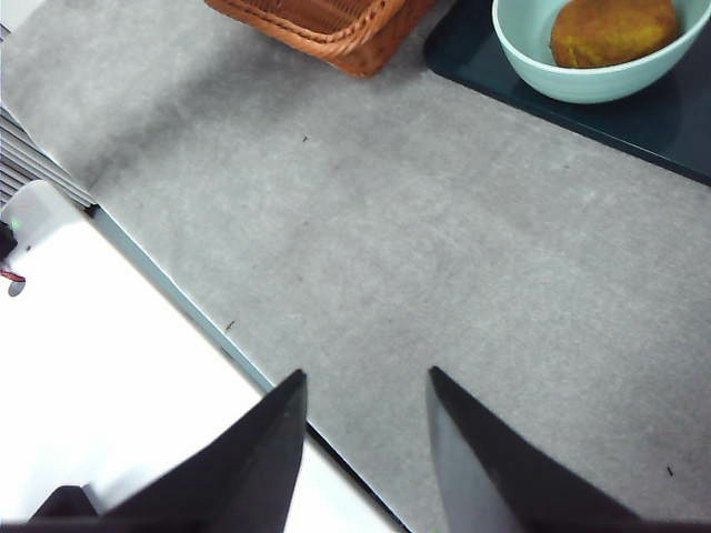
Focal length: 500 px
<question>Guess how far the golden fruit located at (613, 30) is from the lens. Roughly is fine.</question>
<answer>290 millimetres.</answer>
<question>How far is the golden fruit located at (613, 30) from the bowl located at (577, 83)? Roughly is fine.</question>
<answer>43 millimetres.</answer>
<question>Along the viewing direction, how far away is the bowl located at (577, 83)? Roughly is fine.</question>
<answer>281 millimetres.</answer>
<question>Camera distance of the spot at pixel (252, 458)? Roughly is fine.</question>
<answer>82 millimetres.</answer>
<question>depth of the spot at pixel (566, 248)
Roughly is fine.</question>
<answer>298 millimetres.</answer>
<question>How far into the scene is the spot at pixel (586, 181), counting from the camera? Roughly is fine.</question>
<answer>311 millimetres.</answer>
